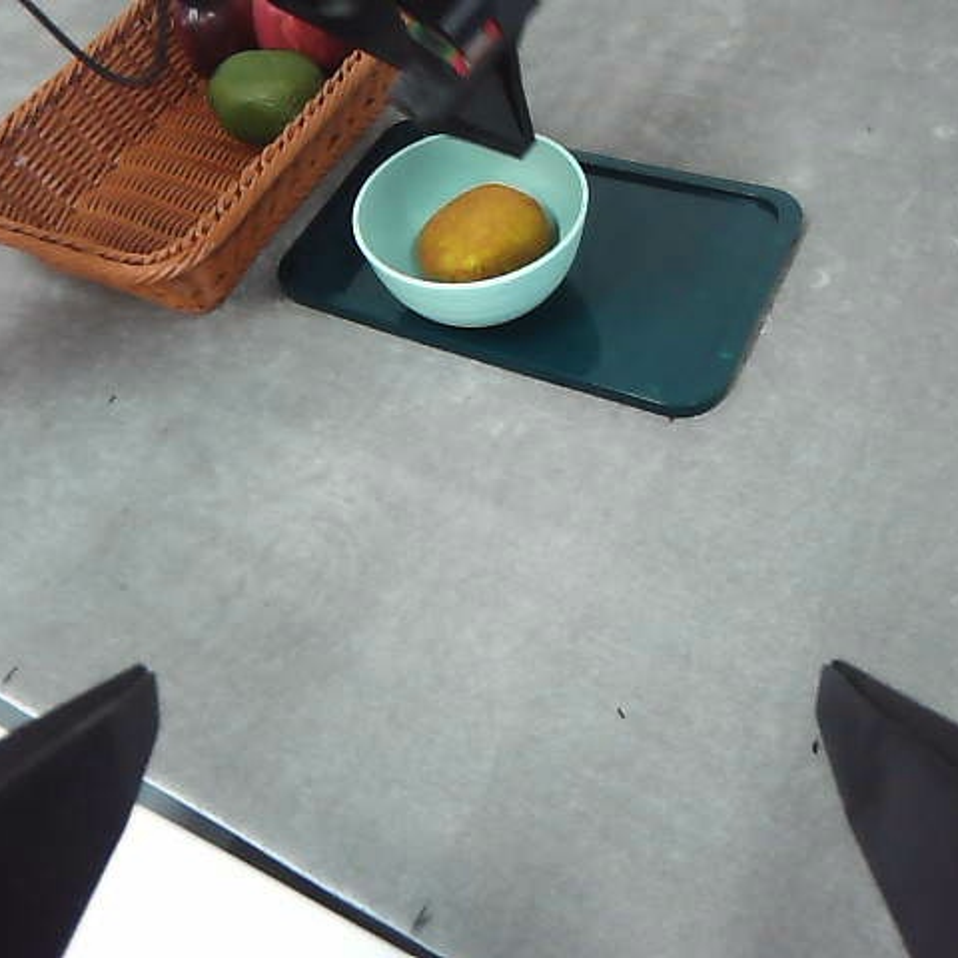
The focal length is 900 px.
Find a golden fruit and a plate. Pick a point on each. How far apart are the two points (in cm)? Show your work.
Golden fruit: at (483, 234), depth ~ 45.9 cm
Plate: at (691, 278), depth ~ 48.2 cm
Gap across the image ~ 11.2 cm
Depth gap = 48.2 - 45.9 = 2.3 cm
Distance = sqrt(gap across the image**2 + depth gap**2) = sqrt(11.2**2 + 2.3**2) = 11.4 cm
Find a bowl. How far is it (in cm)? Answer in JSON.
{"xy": [472, 300], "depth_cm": 43.4}
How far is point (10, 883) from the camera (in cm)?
9.2
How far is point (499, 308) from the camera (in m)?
0.444
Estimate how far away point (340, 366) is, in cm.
48.6
